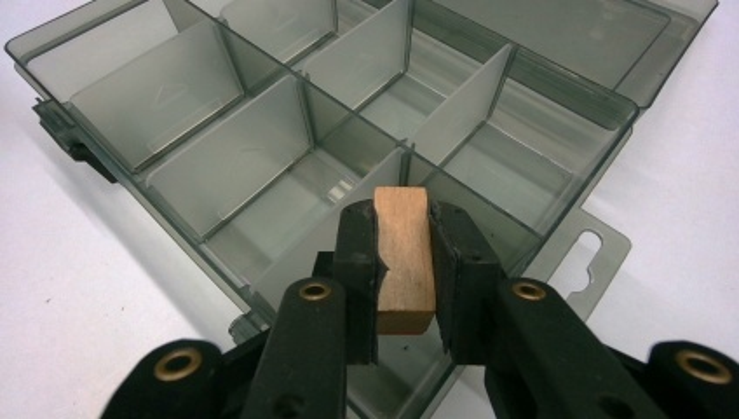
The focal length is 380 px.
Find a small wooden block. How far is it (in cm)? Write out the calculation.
Position in the image: (403, 257)
Edges: (404, 187), (406, 333)
Apparent size = √((406 - 404)² + (333 - 187)²) = 146 px
Real size ≈ 3.5 cm
Distance from the camera = focal length × real size / apparent size = 380 × 3.5 / 146 = 9.1 cm
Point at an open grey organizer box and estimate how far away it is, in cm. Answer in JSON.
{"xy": [262, 164], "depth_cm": 14.7}
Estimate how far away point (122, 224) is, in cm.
15.1
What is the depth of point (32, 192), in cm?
15.9
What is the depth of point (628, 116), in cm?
12.6
